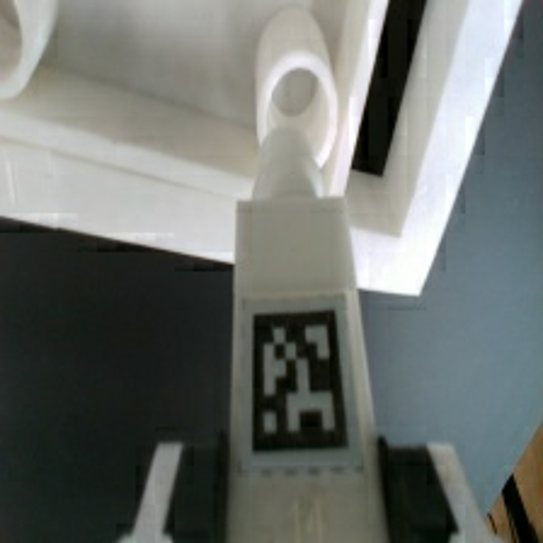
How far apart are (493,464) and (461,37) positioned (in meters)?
0.235

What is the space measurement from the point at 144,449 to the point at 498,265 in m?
0.240

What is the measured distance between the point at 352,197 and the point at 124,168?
0.104 metres

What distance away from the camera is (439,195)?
0.561 feet

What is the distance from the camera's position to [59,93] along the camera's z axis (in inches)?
6.25

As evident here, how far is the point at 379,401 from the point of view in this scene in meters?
0.269

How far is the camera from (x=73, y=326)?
0.737ft

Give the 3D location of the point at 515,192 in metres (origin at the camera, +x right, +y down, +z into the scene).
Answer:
(0.132, -0.023, 0.212)

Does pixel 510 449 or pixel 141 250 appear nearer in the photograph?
pixel 141 250

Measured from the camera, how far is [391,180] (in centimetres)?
19.1

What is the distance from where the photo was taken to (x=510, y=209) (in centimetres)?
21.6

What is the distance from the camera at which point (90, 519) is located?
29.7 centimetres

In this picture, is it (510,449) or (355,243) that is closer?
(355,243)

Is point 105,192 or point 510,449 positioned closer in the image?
point 105,192

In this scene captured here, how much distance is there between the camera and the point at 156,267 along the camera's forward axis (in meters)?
0.213

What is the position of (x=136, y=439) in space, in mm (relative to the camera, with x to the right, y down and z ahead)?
(-96, 67, 266)

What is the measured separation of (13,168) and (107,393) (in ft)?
0.377

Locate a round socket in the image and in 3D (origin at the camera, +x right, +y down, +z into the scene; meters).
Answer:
[299,98], at (0.011, -0.044, 0.177)
